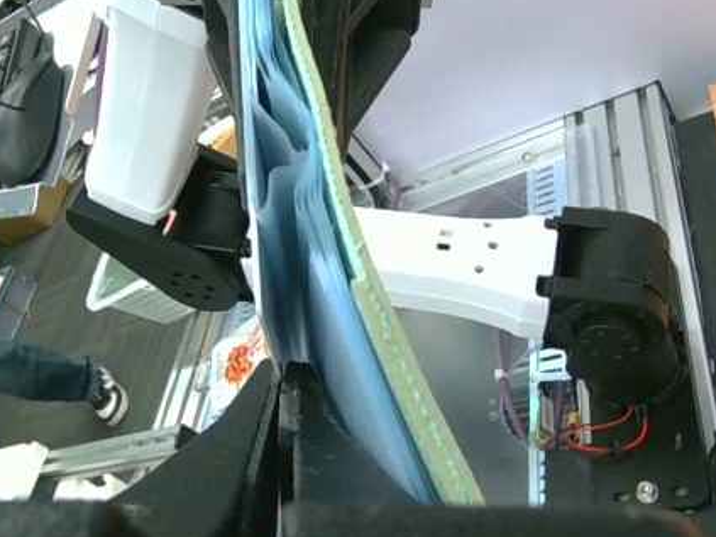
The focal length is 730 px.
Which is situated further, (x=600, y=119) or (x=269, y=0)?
(x=600, y=119)

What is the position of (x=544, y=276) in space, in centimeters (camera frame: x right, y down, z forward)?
(10.6, 0.5, 42.5)

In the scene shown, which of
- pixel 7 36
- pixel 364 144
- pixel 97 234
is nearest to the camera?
pixel 97 234

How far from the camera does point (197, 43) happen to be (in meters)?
0.34

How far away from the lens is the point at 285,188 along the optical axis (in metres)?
0.13

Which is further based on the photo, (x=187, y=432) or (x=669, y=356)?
(x=187, y=432)

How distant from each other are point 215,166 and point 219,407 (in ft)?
1.21

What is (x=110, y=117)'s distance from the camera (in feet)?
1.25

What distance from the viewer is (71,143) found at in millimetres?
514

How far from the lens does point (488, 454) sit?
0.56 metres

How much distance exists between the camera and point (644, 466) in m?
0.48

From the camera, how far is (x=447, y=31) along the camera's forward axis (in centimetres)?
68.1

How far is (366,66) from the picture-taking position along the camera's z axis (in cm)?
19.9

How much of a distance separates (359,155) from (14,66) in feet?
1.18

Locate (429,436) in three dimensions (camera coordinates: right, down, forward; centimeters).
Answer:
(1.0, 2.5, 10.7)

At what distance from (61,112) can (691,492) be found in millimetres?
483

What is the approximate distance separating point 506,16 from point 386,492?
0.65 meters

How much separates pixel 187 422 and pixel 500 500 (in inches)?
15.49

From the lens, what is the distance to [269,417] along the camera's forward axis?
0.11m

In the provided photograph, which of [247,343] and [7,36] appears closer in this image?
[7,36]

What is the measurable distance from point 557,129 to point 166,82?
1.575ft

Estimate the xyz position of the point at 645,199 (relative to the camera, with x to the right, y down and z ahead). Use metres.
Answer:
(0.239, -0.058, 0.622)

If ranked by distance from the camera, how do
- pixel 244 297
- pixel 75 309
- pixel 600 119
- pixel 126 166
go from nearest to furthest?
pixel 126 166, pixel 244 297, pixel 600 119, pixel 75 309
